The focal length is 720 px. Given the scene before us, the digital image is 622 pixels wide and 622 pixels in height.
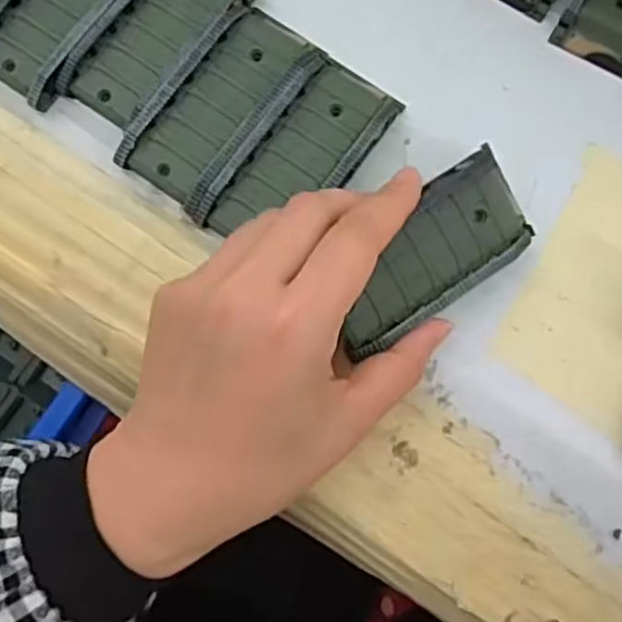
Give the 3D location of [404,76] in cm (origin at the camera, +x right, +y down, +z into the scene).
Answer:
(4.3, -10.8, 32.0)

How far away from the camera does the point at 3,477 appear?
10.25 inches

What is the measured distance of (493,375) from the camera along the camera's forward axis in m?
0.297

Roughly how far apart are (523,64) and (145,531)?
25.3 centimetres

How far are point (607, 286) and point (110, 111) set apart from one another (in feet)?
0.751

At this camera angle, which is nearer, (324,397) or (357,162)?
(324,397)

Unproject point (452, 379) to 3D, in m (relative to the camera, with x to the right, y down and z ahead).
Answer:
(0.058, 0.028, 0.297)

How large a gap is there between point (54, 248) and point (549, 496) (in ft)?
0.736

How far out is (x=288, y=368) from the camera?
0.228m

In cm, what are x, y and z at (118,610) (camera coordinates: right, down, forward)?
(-6.6, 10.2, 26.1)

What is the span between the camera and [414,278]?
27.8cm

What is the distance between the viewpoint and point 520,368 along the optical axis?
0.298 metres

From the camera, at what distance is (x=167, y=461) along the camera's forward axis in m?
0.238

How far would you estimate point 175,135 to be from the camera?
30.5 centimetres

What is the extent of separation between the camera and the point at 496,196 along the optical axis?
0.288 metres

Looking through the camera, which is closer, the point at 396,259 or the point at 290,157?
the point at 396,259

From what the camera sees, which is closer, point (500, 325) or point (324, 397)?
point (324, 397)

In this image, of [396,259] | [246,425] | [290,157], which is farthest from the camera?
[290,157]

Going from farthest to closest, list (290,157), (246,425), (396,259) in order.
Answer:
(290,157)
(396,259)
(246,425)

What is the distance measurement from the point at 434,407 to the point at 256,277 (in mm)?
105

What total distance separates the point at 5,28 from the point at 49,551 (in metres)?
0.222

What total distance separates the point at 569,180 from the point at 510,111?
1.63 inches

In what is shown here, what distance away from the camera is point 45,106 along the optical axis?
317mm
